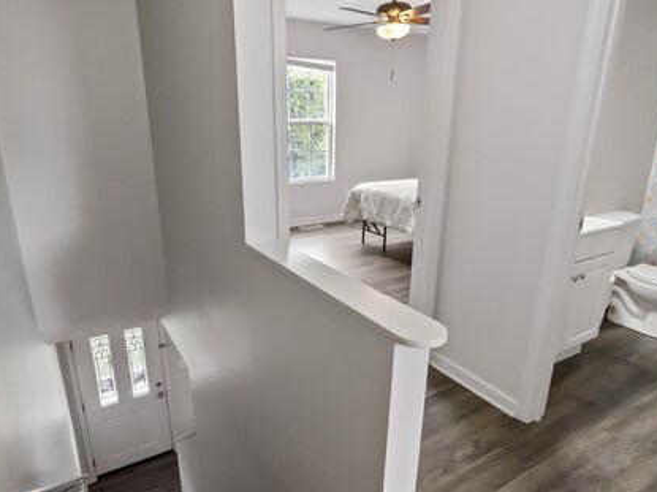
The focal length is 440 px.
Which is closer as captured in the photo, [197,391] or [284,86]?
[284,86]

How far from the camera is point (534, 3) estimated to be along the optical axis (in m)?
1.84

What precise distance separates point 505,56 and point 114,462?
15.8 ft

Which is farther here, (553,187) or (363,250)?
(363,250)

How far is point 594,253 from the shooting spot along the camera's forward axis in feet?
7.91

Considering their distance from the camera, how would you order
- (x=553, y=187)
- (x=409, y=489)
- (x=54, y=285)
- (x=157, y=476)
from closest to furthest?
(x=409, y=489) → (x=553, y=187) → (x=54, y=285) → (x=157, y=476)

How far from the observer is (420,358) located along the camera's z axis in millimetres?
1043

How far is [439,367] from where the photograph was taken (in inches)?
97.1

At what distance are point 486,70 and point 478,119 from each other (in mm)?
215

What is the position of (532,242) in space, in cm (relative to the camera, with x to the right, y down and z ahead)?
(89, -1, 193)

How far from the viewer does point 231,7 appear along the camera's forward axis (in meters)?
1.49

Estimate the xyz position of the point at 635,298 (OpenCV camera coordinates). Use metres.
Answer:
(2.07, 0.36, 2.96)

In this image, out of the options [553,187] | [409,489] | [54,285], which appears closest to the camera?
[409,489]

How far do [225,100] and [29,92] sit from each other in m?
1.91

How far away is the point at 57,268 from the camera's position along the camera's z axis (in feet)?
10.3

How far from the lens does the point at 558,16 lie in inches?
69.1

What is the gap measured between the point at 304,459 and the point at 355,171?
5.02 metres

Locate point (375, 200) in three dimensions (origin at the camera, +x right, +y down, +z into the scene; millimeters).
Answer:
(504, -482, 4698)

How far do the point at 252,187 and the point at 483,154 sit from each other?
1.15 m

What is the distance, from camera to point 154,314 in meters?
3.64

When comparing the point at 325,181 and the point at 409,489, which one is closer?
the point at 409,489

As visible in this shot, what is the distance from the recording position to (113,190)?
3194 millimetres

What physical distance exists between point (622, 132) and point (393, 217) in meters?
2.03
